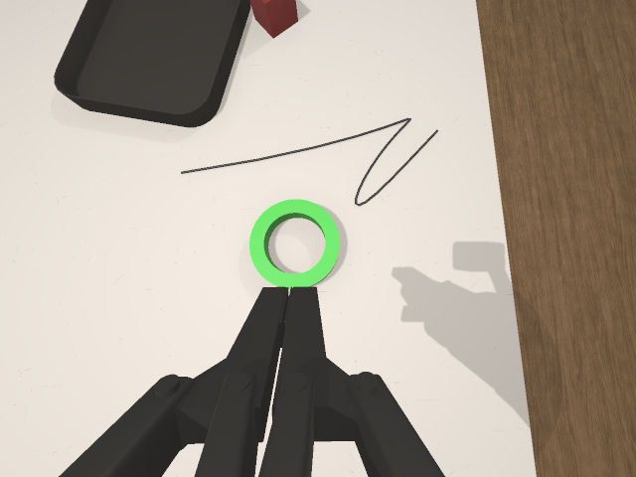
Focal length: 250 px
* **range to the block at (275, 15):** 36.7 cm
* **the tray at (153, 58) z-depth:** 39.4 cm
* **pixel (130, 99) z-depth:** 38.2 cm
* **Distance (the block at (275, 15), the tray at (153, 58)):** 20.3 cm
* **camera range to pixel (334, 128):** 36.0 cm
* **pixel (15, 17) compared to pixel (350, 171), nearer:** pixel (350, 171)
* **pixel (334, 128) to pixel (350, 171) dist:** 6.9 cm
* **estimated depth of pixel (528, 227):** 118.4 cm
